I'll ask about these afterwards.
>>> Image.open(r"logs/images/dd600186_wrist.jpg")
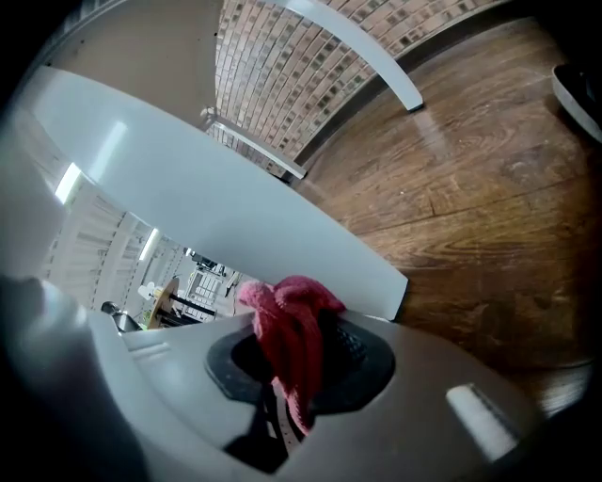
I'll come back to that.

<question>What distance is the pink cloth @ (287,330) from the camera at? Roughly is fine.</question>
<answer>71 mm</answer>
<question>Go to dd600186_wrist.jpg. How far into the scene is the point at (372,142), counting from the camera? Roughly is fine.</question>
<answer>373 mm</answer>
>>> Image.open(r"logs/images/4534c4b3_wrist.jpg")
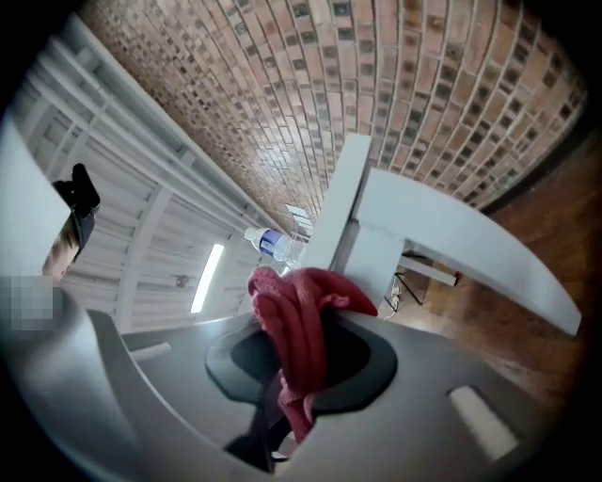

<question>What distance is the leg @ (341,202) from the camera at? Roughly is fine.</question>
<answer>108 mm</answer>
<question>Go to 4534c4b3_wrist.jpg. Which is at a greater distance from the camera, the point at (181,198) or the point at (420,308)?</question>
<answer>The point at (181,198)</answer>
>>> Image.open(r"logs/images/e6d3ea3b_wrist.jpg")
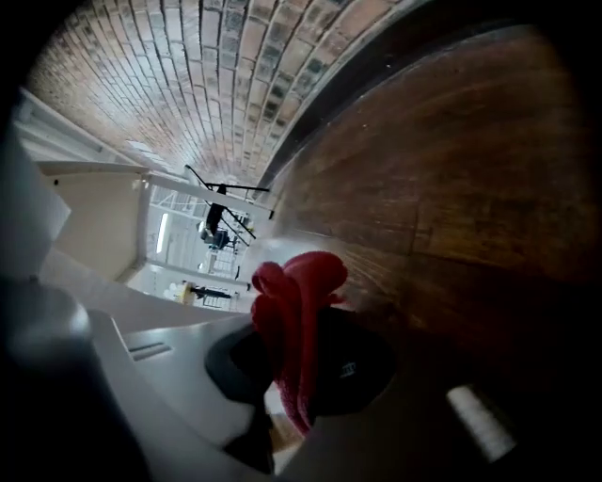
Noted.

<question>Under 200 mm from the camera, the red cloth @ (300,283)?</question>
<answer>Yes</answer>
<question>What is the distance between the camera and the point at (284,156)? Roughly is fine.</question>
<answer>719 mm</answer>
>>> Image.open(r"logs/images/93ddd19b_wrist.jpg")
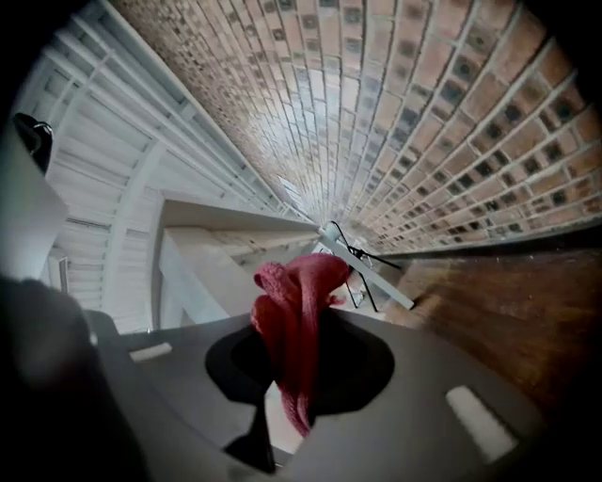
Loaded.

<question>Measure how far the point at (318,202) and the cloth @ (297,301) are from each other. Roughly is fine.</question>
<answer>1541 mm</answer>
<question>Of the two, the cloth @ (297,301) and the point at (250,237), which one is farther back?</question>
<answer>The point at (250,237)</answer>
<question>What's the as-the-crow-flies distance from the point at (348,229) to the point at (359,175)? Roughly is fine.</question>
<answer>1100 mm</answer>
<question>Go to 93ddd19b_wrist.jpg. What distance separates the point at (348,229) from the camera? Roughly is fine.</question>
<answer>1698 mm</answer>
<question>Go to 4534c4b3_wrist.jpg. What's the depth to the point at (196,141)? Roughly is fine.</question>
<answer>1039 mm</answer>
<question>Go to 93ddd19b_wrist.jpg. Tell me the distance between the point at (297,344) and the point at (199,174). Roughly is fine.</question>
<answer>2753 mm</answer>
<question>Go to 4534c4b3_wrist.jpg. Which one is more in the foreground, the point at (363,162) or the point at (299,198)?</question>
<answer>The point at (363,162)</answer>
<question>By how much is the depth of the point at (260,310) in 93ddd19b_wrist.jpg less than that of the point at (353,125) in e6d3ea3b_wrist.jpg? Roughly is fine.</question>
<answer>200 mm</answer>
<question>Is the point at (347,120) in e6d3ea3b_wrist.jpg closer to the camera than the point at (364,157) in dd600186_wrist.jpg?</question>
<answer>Yes</answer>
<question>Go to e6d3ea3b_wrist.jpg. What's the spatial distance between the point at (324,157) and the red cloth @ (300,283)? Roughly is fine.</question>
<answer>382 mm</answer>
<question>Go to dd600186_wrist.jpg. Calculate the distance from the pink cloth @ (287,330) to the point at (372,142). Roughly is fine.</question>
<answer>513 mm</answer>
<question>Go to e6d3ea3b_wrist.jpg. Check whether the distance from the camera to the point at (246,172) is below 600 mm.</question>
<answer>No</answer>
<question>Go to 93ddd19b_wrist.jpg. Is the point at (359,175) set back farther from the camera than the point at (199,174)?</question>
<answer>No</answer>
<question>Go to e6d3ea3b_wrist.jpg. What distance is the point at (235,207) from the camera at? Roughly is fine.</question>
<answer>676 mm</answer>
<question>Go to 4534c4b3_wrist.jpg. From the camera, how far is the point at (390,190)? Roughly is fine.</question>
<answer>103 mm</answer>
